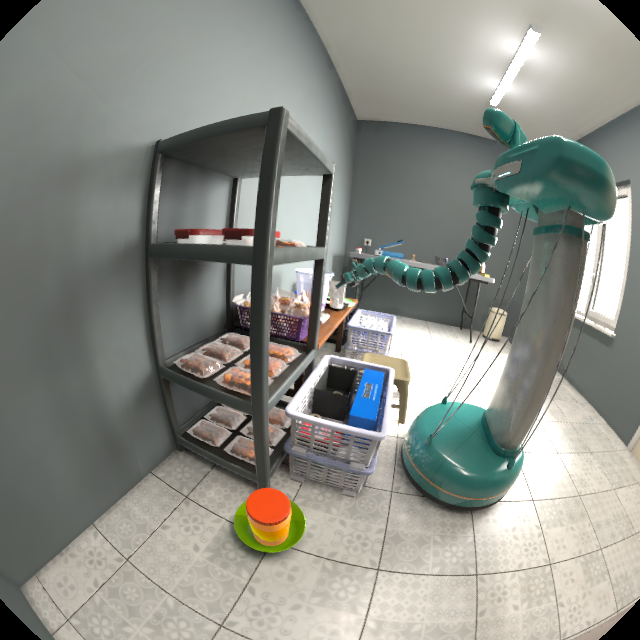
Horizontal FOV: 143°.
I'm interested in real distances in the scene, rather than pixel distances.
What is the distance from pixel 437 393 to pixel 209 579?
1542 mm

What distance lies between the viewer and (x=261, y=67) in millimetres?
778

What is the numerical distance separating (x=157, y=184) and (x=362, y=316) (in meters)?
1.640

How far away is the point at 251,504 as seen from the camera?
20.74 inches

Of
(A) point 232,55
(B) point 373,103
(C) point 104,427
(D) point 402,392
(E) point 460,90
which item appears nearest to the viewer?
(C) point 104,427

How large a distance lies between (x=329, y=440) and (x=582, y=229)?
1025 mm

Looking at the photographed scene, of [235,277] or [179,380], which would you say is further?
[235,277]

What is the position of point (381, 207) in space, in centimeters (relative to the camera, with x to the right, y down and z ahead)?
(77.0, -140.8, 292.9)

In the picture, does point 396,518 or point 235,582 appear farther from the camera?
point 396,518

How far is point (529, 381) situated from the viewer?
0.626 metres

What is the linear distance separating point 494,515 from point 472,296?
2.798 metres

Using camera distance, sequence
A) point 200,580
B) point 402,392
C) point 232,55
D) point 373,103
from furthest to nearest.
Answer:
point 373,103, point 402,392, point 232,55, point 200,580

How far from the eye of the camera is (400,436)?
109.8cm

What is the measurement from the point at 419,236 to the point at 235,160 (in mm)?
2732

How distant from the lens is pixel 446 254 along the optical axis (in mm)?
2839

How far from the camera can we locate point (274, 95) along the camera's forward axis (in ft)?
3.158

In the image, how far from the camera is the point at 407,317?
320.0 cm

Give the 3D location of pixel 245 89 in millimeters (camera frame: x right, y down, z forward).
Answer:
(-325, -1007, 762)

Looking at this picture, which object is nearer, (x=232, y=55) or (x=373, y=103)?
(x=232, y=55)

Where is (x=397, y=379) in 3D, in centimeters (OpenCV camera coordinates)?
(37.1, 28.5, 116.5)

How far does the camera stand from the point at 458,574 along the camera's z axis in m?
0.415

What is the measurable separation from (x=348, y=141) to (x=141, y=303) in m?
2.836

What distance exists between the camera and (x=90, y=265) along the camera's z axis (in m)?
0.448
